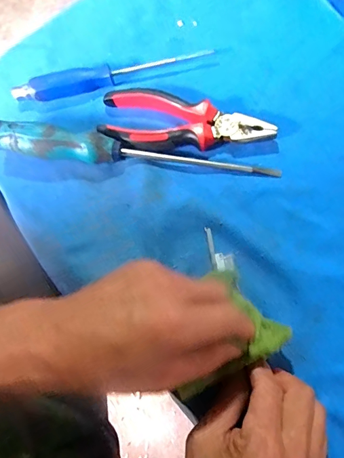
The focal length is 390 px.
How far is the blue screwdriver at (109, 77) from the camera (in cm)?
37.4
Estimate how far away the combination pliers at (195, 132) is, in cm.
36.0
